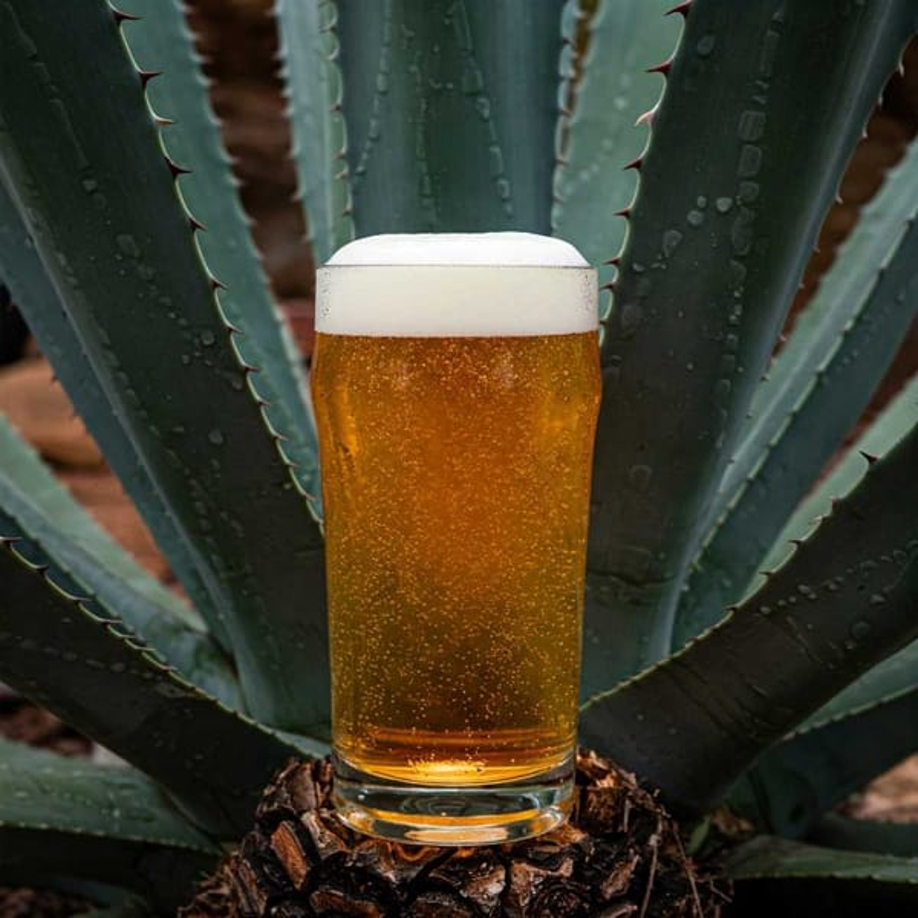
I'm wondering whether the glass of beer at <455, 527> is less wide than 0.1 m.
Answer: Yes.
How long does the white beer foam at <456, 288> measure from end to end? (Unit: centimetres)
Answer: 7.2 cm.
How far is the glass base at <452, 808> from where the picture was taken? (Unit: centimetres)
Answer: 54.6 cm.
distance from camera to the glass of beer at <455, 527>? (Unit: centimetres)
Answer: 53.2 cm.
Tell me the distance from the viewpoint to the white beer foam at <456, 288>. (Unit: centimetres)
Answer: 52.3 cm.
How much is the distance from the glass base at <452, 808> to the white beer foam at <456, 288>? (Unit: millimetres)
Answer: 138 mm.
